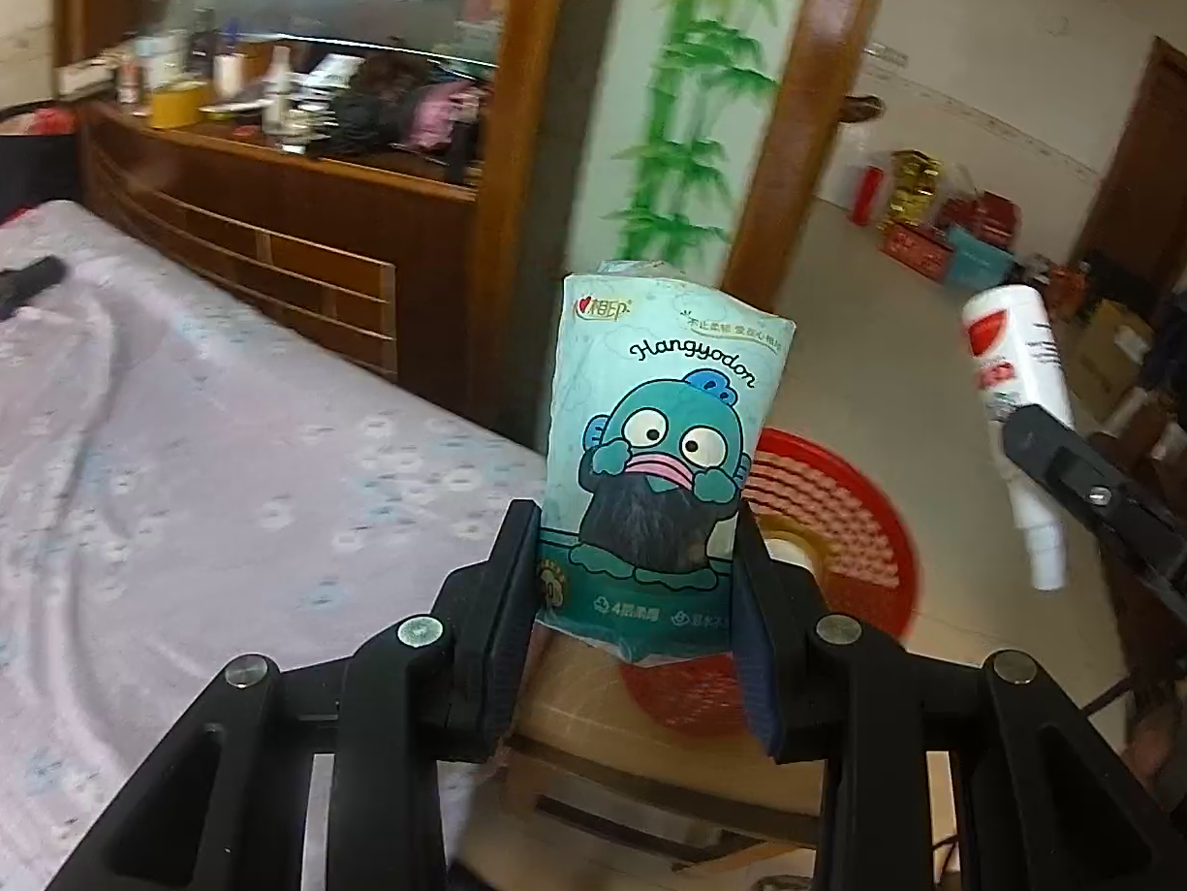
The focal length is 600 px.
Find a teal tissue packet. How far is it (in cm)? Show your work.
Position in the image: (669, 370)
Opposite edges: (608, 648), (685, 281)
Size in pixels = sqrt((685 - 608)**2 + (648 - 281)**2) = 375 px
Physical size ~ 7.0 cm
Distance from the camera = focal length * physical size / size in pixels = 600 * 7.0 / 375 = 11.2 cm
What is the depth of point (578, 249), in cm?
72.1
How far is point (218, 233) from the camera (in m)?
0.680
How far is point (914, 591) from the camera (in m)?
0.336
